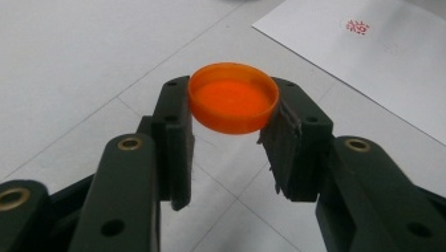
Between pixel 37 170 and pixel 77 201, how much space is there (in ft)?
0.291

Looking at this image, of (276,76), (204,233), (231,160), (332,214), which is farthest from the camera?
(276,76)

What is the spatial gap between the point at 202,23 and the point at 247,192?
0.128m

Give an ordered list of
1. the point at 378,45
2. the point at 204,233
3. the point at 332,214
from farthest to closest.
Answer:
the point at 378,45
the point at 204,233
the point at 332,214

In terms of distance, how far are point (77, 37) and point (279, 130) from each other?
16.6 centimetres

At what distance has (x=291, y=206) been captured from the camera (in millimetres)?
139

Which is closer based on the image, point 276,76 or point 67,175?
point 67,175

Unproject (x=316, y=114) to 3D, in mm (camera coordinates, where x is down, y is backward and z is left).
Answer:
(-3, -83, -26)

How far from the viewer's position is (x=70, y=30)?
19.4 centimetres

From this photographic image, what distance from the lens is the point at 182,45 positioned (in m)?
0.193

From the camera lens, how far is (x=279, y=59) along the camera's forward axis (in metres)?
0.192

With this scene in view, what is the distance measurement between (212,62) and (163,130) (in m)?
0.119

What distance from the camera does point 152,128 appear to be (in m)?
0.078

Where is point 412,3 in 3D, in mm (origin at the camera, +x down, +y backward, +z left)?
(-97, -234, -149)

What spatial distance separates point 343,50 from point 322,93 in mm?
42

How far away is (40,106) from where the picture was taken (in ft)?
0.521

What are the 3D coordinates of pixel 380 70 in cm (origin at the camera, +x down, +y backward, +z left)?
(-3.6, -19.1, -10.2)

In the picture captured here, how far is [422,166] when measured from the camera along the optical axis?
15.6 cm

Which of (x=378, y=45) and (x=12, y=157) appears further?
(x=378, y=45)

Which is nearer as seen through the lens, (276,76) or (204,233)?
(204,233)

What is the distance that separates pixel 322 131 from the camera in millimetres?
78

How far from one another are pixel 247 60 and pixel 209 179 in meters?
0.087

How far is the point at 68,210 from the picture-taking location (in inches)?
2.63
